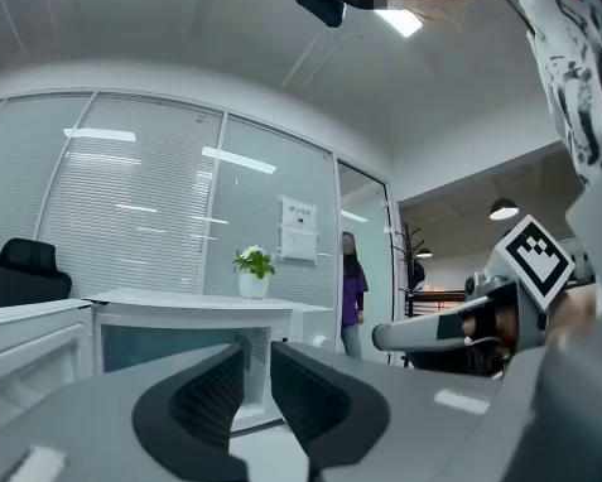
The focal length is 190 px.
How far away does the spot at <372, 298> sit from the point where this was shot, in feet? Use a full sentence.
Answer:
From the lens, the spot at <372, 298> is about 6.5 ft away.
If you measured from the camera, how much farther would the spot at <231, 165> be than the spot at <222, 323>, in feet? Use a full sentence.
Answer:
Along the optical axis, the spot at <231, 165> is offset behind the spot at <222, 323> by 3.3 ft.
Is the distance from the camera to the spot at <311, 154> greater than the distance to the spot at <107, 199>? (yes/no)
Answer:
yes
